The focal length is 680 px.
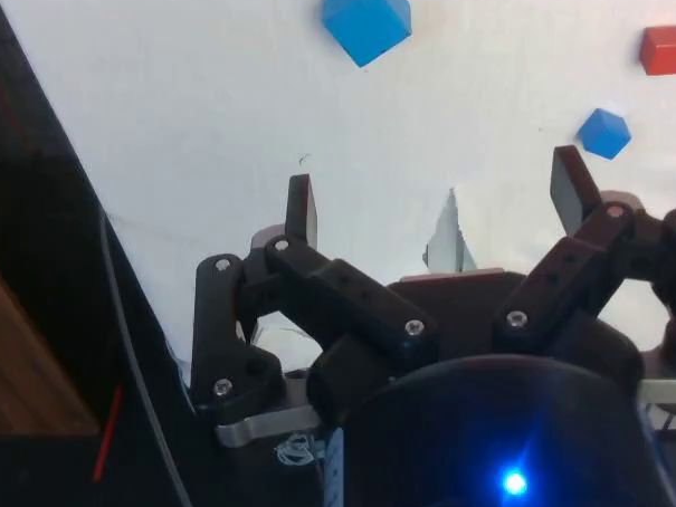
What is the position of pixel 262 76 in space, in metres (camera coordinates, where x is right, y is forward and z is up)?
(-0.067, 0.607, 0.157)

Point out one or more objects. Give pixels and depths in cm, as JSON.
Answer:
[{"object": "small red cube", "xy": [665, 49], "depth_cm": 54.0}, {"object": "small blue cube", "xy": [603, 134], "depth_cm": 60.3}]

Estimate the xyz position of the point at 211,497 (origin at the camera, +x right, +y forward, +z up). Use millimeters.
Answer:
(-212, 1139, -409)

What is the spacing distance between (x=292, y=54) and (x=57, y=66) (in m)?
0.210

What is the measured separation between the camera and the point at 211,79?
2.007 feet

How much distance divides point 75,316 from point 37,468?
1.316 ft

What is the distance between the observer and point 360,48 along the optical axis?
52.8 cm

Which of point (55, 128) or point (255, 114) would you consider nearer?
point (255, 114)

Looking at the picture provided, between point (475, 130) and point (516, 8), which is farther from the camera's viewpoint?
point (475, 130)

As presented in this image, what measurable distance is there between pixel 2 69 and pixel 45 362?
0.757 meters

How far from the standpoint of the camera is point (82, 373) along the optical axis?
4.544 ft

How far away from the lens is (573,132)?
2.090 feet

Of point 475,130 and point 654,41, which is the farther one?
point 475,130

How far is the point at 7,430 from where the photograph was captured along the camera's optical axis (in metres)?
1.228

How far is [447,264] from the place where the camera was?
769mm

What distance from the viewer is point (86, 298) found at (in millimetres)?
1550

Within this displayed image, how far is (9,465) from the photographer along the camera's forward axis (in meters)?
1.207

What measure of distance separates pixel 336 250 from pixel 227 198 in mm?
138
